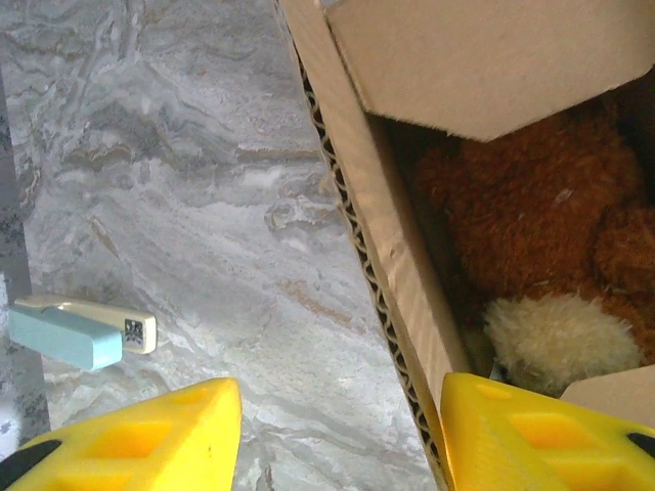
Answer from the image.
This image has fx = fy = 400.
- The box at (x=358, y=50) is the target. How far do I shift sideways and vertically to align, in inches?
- 0 inches to the right / 3 inches up
